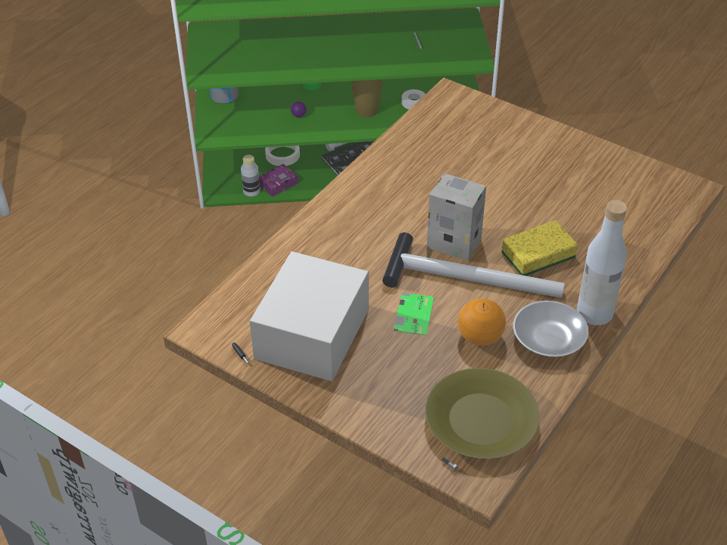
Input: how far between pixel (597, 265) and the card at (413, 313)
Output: 0.31 meters.
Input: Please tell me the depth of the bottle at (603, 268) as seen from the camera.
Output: 1.74 meters.
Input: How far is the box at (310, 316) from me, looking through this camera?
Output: 1.73 meters.
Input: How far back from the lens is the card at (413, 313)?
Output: 1.85 meters.
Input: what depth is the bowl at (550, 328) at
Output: 1.82 meters.
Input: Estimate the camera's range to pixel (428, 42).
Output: 2.91 meters.
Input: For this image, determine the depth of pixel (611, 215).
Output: 1.69 meters.
